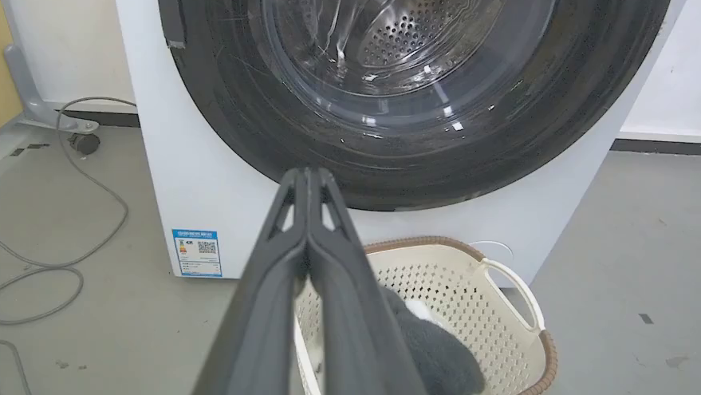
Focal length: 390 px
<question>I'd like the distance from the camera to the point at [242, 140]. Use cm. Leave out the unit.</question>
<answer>45.0</answer>
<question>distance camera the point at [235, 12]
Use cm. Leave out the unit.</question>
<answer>38.0</answer>
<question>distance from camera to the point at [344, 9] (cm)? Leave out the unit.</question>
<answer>43.6</answer>
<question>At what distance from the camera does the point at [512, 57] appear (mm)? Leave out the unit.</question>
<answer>465</answer>
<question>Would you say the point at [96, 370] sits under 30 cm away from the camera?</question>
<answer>No</answer>
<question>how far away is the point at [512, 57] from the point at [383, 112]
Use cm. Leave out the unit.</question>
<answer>16.8</answer>
